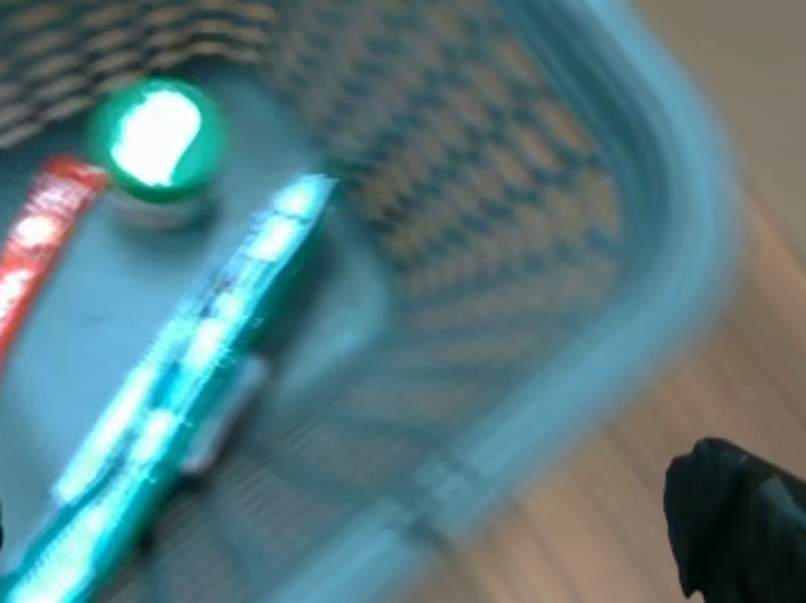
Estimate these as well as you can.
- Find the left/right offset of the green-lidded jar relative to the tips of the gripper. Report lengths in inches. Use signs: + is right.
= -3.9
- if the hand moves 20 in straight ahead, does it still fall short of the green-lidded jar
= Nope
